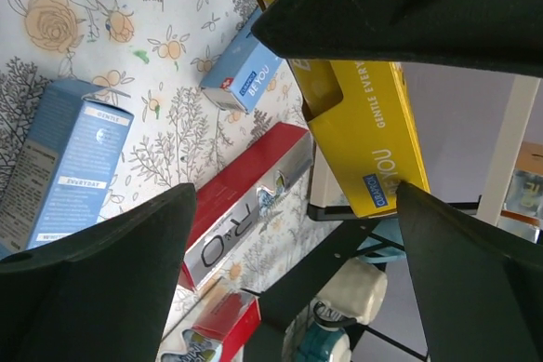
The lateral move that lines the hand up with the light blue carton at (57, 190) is 5 inches left.
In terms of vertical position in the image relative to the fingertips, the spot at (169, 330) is further down.
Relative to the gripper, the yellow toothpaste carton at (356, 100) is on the right.
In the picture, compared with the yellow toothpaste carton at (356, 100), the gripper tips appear lower.
